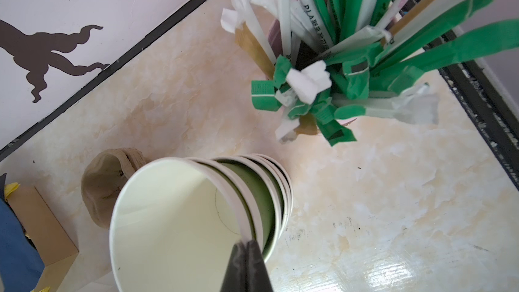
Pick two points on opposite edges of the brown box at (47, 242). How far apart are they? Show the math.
Real size ≈ 21.4 cm
Edge pixels: (32, 186), (59, 285)
Size in the image = √((59 − 32)² + (285 − 186)²) = 103 px
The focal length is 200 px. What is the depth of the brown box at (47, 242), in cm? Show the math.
Depth = focal length × real size ÷ size in the image = 200 × 21.4 ÷ 103 = 41.6 cm
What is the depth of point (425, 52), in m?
0.11
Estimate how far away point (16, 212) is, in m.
0.40
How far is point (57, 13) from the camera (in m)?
0.34
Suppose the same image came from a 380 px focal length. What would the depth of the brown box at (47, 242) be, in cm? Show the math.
Depth = focal length × real size ÷ size in the image = 380 × 21.4 ÷ 103 = 79.0 cm
